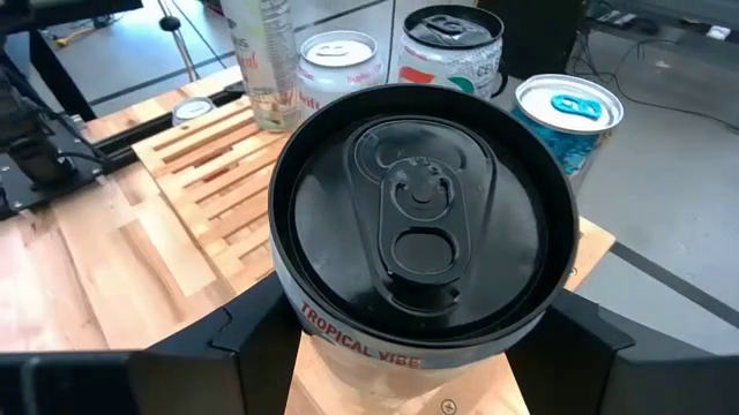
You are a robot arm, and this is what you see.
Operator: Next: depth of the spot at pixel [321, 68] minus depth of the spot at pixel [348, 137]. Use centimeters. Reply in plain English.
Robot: 17 centimeters more distance.
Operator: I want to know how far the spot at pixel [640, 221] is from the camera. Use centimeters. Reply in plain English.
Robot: Depth: 162 centimeters.
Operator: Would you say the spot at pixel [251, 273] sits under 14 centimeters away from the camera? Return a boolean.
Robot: false
